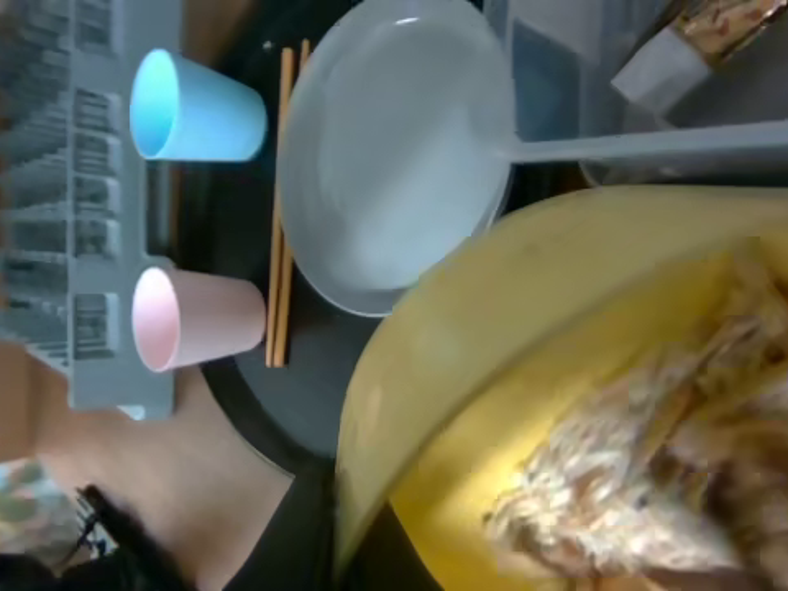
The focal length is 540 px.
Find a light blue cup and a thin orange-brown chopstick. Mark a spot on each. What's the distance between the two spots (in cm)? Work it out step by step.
Light blue cup: at (196, 112), depth ≈ 37.9 cm
Thin orange-brown chopstick: at (286, 51), depth ≈ 39.6 cm
Difference in the image plane ≈ 8.1 cm
Depth difference = 39.6 - 37.9 = 1.7 cm
Distance = √(difference in the image plane² + depth difference²) = √(8.1² + 1.7²) = 8.3 cm
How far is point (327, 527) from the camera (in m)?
0.074
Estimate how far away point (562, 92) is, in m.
0.189
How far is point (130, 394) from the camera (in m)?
0.532
